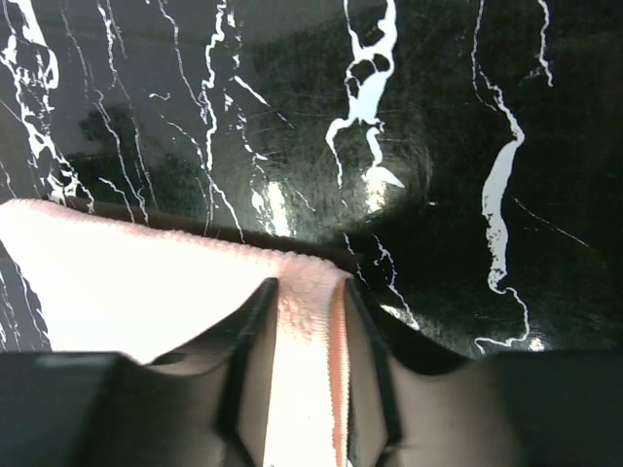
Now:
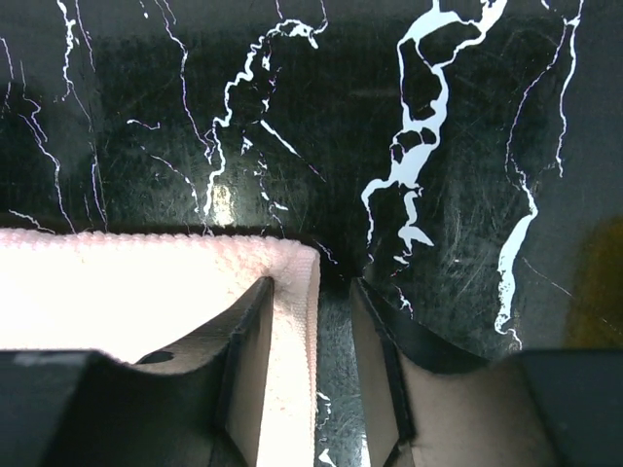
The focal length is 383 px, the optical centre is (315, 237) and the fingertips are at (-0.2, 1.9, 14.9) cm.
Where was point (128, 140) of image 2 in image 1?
[152, 111]
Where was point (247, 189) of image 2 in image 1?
[234, 143]
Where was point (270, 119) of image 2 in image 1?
[241, 73]
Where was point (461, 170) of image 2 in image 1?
[423, 96]
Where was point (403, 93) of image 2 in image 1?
[349, 20]
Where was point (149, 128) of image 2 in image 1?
[163, 99]
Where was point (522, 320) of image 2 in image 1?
[522, 276]
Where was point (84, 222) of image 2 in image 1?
[137, 183]
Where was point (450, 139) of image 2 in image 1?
[404, 62]
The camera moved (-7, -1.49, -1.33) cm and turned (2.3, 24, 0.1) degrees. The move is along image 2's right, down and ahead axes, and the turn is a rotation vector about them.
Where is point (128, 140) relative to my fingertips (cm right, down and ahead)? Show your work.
In image 1: (152, 111)
Lens distortion: small
With the camera's turn undone = (152, 111) rotated by (-2.3, -24, -0.1) degrees = (-92, 88)
Shift in x = -92 - 128 = -220 px
Pixels from centre = -92 - 315 = -407 px
Depth = (focal length · move right - pixels from centre · move ahead) / shift = (383 · (-7) - (-407) · (-1.33)) / (-220) = (-2681 - 541.31) / (-220) = -3222.31 / (-220) = 14.6 cm
Right of the camera = (x - centre x) · depth / focal length = (128 - 315) · 14.6 / 383 = -7.1 cm
Down from the camera = (y - centre y) · depth / focal length = (140 - 237) · 14.6 / 383 = -3.7 cm
Offset = (right, down, depth) - fingertips = (-7.1, -3.7, 14.6) - (-0.2, 1.9, 14.9) = (-6.9, -5.6, -0.3) cm
Would the fingertips close on that exact spot? no
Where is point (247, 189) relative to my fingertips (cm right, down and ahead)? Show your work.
In image 1: (234, 143)
Lens distortion: small
With the camera's turn undone = (234, 143) rotated by (-2.3, -24, -0.1) degrees = (39, 142)
Shift in x = 39 - 247 = -208 px
Pixels from centre = 39 - 315 = -276 px
Depth = (focal length · move right - pixels from centre · move ahead) / shift = (383 · (-7) - (-276) · (-1.33)) / (-208) = (-2681 - 367.08) / (-208) = -3048.08 / (-208) = 14.7 cm
Right of the camera = (x - centre x) · depth / focal length = (247 - 315) · 14.7 / 383 = -2.6 cm
Down from the camera = (y - centre y) · depth / focal length = (189 - 237) · 14.7 / 383 = -1.8 cm
Offset = (right, down, depth) - fingertips = (-2.6, -1.8, 14.7) - (-0.2, 1.9, 14.9) = (-2.4, -3.7, -0.2) cm
Would the fingertips close on that exact spot? no
